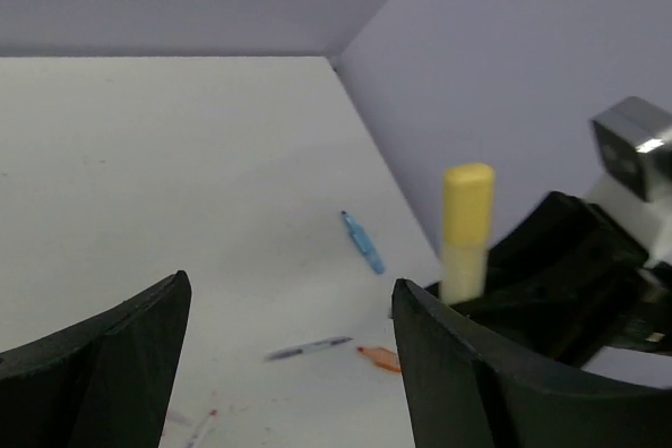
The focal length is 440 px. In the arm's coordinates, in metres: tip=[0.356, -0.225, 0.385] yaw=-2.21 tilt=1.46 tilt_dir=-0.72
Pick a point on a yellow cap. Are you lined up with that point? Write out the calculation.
Yellow cap: pixel (466, 182)
Where the gripper would land if lowered vertically: (77, 420)
Error right in the image ≈ 0.080 m
Error up in the image ≈ 0.065 m
Image right, in the arm's axes = (cos(yaw), sin(yaw)) = (cos(-2.21), sin(-2.21)) = (-0.597, -0.803)
Image up, in the arm's axes = (-sin(yaw), cos(yaw)) = (0.803, -0.597)
Move = error right · image right + error up · image up = 0.080 · (-0.597, -0.803) + 0.065 · (0.803, -0.597) = (0.004, -0.103) m
Target = tip + move = (0.356, -0.225) + (0.004, -0.103) = (0.360, -0.328) m
Length of the move = √(0.004² + (-0.103)²) = 0.103 m
Lined up (within 0.02 m)? 0.103 ≥ 0.02, so no
